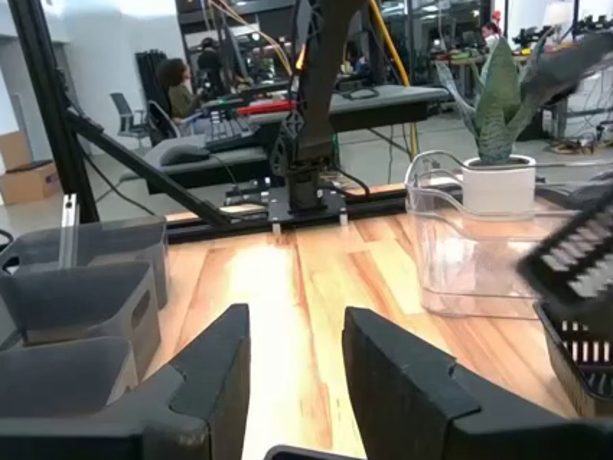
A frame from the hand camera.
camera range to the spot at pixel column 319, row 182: 78.3 centimeters
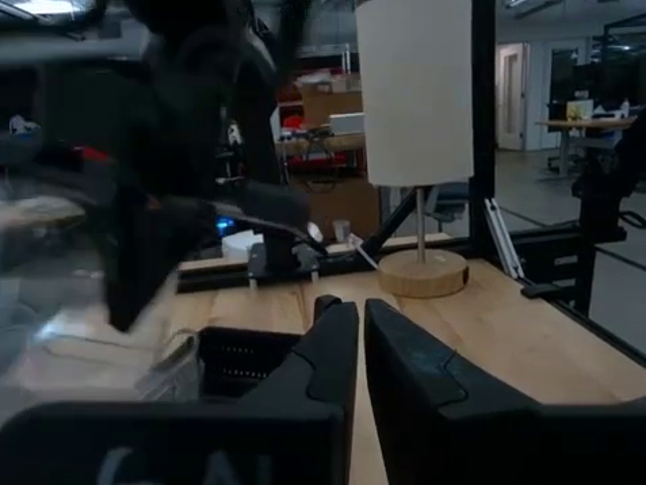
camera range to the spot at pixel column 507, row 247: 76.5 centimeters
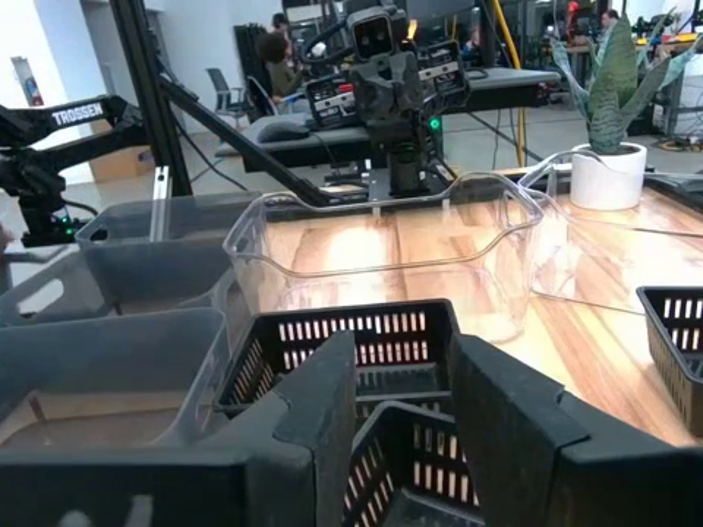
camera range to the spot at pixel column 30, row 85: 378.9 centimeters
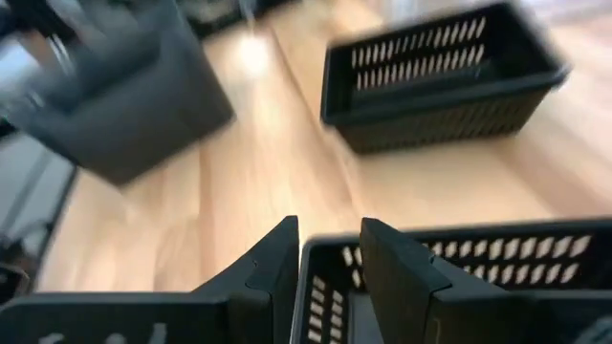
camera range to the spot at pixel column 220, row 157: 34.8 centimeters
